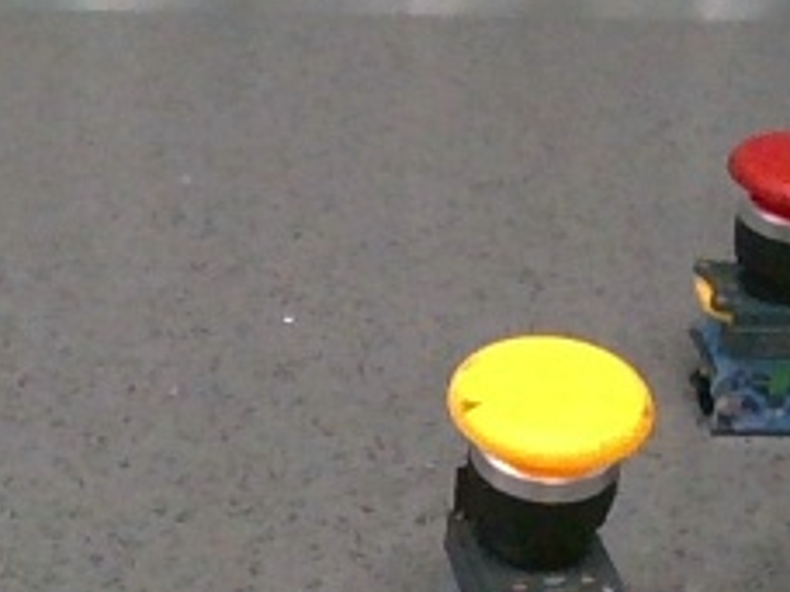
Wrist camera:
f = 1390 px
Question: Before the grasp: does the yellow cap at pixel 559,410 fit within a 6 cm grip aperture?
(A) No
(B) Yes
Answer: B

